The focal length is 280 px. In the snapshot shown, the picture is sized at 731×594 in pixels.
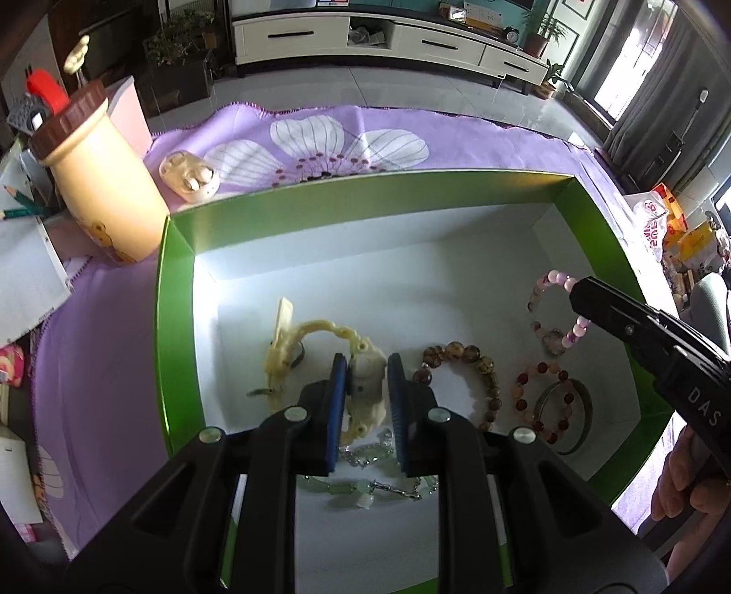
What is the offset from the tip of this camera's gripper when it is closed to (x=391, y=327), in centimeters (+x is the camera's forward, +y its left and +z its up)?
(4.0, -1.6, 1.1)

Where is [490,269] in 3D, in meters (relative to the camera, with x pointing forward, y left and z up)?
(0.198, -0.095, 0.015)

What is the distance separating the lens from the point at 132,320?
14.9 cm

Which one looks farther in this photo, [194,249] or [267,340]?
[267,340]

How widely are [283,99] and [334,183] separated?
4.184 ft

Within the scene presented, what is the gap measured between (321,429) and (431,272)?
0.456 feet

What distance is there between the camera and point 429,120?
11.24 inches

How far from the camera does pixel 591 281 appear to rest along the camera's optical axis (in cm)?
10.9

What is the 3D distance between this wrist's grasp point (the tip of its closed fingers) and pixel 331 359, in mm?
34

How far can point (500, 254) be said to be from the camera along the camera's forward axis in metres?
0.204

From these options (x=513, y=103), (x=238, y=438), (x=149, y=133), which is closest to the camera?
(x=238, y=438)

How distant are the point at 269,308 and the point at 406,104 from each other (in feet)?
4.316

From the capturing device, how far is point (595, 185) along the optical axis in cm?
30.0

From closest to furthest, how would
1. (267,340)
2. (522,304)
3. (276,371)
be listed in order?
1. (276,371)
2. (267,340)
3. (522,304)

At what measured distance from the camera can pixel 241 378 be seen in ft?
0.477

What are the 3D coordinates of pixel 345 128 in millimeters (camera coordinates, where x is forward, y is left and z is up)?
(257, 21, 168)

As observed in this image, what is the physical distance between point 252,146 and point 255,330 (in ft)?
0.612

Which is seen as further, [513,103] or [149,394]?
[513,103]

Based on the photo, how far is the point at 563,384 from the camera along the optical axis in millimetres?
158

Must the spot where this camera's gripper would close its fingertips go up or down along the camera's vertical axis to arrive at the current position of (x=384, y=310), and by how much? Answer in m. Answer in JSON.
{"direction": "up", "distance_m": 0.022}

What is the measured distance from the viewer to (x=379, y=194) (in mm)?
140

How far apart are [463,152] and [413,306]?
7.75 inches

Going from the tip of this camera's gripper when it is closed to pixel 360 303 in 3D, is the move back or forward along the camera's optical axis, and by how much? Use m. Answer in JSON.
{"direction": "forward", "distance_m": 0.044}

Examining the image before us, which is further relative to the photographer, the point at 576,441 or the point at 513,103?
the point at 513,103

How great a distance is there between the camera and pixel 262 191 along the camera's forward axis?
0.115m

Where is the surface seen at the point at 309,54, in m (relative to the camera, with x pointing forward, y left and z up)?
(1.089, 0.301, 1.264)

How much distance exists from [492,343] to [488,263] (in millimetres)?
62
